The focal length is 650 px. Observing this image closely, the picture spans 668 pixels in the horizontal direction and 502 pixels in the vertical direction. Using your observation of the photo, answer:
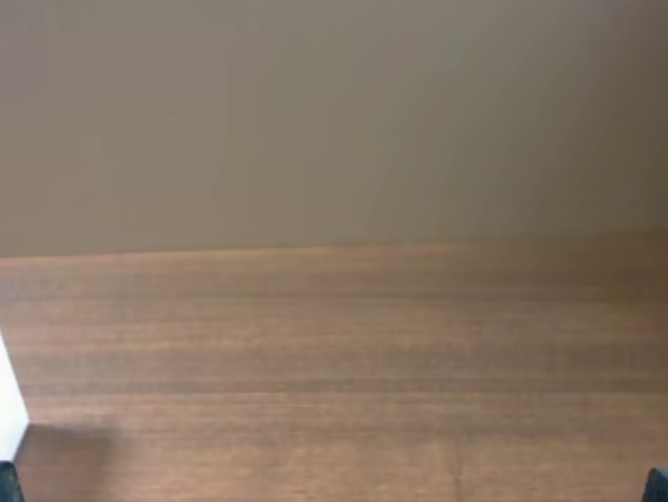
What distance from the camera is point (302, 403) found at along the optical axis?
0.415 metres

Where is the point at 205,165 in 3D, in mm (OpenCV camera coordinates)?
(-121, -80, 611)

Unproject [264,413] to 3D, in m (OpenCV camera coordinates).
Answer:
(-0.044, 0.104, 0.409)

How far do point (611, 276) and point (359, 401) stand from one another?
0.907ft

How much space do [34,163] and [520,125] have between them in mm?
456

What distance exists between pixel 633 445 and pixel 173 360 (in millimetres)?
310

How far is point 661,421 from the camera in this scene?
15.06 inches

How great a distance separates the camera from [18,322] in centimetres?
52.8

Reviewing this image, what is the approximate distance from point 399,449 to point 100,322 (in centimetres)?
27.8

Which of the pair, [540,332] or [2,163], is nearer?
[540,332]

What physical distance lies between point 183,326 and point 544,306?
289 mm

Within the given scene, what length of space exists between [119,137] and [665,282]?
1.650 feet

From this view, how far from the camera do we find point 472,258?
600 mm

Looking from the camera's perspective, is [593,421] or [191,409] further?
[191,409]

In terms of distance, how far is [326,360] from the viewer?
45.9 cm

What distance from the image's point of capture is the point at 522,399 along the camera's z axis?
1.341 ft

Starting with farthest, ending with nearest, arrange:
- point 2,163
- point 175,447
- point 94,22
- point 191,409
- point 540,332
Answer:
point 2,163, point 94,22, point 540,332, point 191,409, point 175,447

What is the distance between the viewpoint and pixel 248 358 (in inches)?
18.37

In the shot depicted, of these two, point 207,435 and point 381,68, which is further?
point 381,68

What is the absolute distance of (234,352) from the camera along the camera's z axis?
0.476m

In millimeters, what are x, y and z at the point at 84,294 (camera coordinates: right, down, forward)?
(-218, 38, 566)

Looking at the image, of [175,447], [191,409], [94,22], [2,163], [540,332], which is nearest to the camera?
[175,447]

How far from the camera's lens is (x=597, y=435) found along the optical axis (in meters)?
0.374
